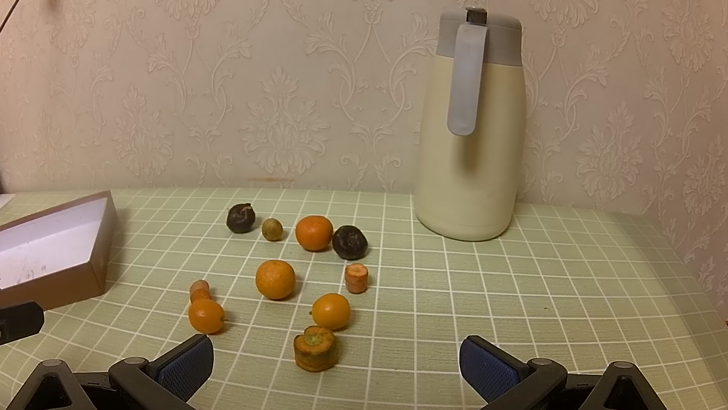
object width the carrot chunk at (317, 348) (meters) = 0.036
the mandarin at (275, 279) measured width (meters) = 0.040
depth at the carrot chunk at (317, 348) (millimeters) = 292
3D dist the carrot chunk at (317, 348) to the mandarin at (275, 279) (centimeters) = 9.1
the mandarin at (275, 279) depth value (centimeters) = 35.7
